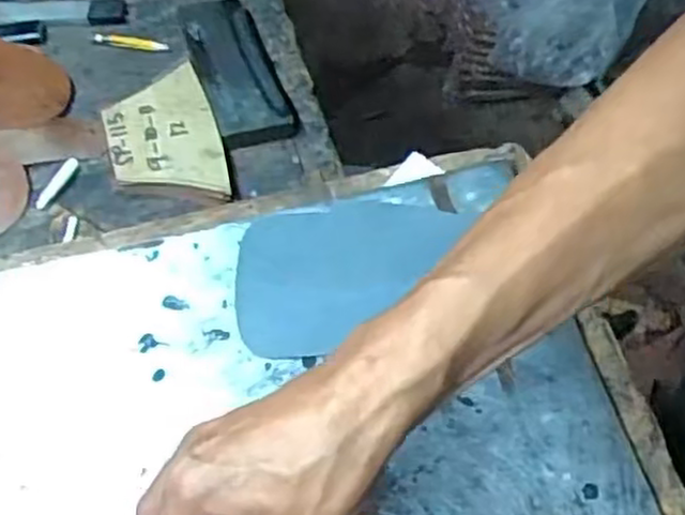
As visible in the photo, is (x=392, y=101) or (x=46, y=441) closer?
(x=46, y=441)

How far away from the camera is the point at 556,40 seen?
159.1 cm

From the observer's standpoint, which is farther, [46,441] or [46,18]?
[46,18]

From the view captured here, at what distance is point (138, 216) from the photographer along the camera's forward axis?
525 millimetres

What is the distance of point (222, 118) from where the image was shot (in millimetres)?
557

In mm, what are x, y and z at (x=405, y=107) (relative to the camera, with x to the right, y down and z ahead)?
(143, -342, 1817)

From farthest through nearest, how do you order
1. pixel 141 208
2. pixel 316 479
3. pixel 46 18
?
1. pixel 46 18
2. pixel 141 208
3. pixel 316 479

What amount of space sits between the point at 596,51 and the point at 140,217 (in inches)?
51.03

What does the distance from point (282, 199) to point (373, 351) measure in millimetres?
203

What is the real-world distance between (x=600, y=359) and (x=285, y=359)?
0.568ft

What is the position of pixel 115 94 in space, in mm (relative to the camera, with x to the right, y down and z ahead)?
(-167, -119, 585)

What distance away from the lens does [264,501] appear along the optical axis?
0.301m

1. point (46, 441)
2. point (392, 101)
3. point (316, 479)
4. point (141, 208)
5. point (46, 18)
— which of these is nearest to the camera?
point (316, 479)

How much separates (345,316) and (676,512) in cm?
19.5

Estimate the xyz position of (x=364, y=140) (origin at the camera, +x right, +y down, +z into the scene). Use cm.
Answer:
(5.1, -27.2, 185.5)

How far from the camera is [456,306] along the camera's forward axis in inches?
12.05

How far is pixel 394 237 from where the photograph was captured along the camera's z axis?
18.50 inches

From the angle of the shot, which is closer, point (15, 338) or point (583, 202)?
point (583, 202)

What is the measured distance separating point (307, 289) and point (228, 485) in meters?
0.168

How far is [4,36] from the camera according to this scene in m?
0.613

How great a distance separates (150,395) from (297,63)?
0.969 ft

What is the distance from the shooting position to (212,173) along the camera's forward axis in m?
0.527

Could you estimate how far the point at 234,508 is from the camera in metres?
0.305
